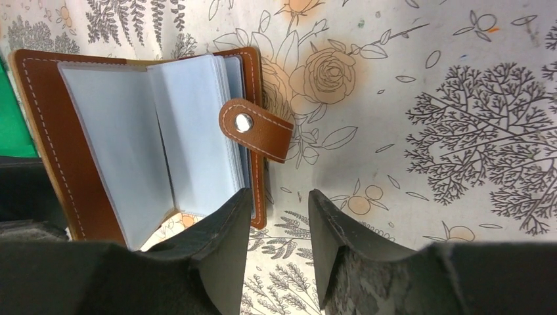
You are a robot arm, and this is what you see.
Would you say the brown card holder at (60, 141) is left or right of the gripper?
left
